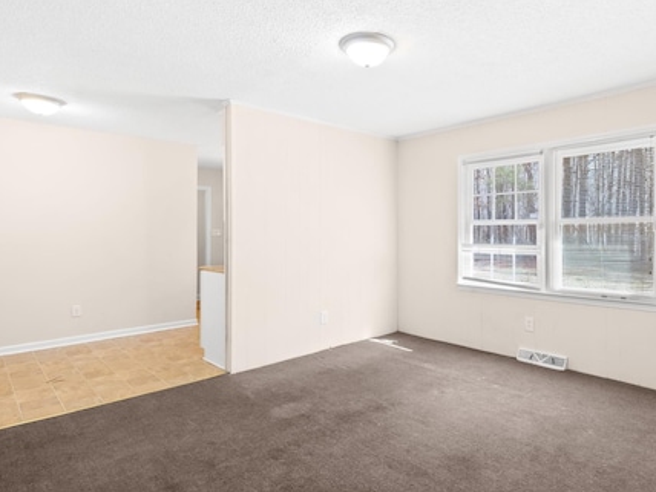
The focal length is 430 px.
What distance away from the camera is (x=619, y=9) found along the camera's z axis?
7.01ft

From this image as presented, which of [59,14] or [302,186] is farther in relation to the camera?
[302,186]

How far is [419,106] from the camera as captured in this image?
403 centimetres

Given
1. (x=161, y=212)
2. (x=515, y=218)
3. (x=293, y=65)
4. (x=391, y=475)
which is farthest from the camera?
(x=161, y=212)

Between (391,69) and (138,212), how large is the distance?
4047 mm

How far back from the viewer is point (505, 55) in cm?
281

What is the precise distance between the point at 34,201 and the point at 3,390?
2197 mm

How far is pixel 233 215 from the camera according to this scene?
414cm

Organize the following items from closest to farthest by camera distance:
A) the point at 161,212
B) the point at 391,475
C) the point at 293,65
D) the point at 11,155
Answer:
the point at 391,475 → the point at 293,65 → the point at 11,155 → the point at 161,212

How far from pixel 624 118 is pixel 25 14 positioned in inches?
166

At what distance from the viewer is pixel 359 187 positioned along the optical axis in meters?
5.09

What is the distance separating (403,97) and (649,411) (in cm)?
314

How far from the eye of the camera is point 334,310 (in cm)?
489

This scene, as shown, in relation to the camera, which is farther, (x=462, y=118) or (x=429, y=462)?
(x=462, y=118)

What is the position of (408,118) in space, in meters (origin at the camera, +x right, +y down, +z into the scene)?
(0.89, -1.37, 4.48)

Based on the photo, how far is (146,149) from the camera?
590 centimetres

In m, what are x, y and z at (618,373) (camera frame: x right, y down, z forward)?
(2.48, 1.08, 3.36)

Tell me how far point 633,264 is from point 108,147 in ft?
19.3

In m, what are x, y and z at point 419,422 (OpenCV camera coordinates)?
(0.64, 1.20, 2.89)

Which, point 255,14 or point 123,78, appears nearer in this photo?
point 255,14

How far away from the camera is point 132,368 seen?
4415mm

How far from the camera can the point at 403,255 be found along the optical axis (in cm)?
539

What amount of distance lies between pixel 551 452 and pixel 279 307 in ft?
9.20
